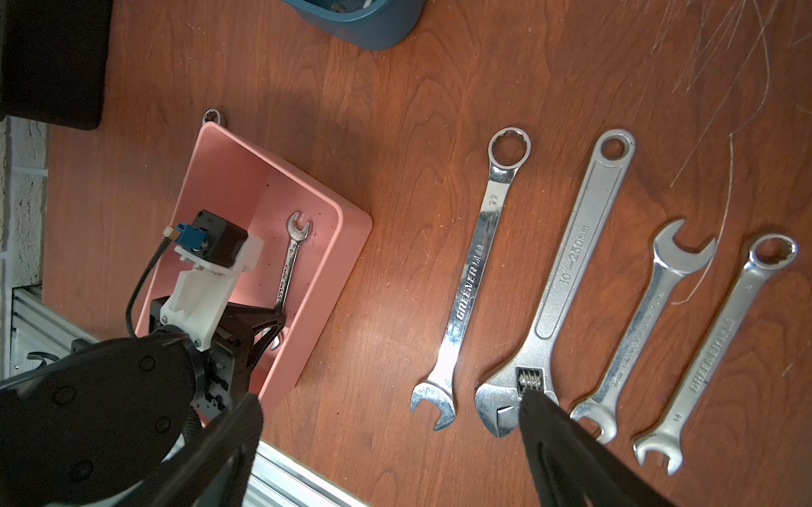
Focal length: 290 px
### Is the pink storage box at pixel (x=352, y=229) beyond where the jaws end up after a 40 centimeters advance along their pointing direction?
nope

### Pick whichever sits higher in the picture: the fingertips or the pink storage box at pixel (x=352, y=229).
the pink storage box at pixel (x=352, y=229)

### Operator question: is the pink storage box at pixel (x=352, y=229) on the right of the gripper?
nope

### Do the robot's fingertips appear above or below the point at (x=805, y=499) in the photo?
above

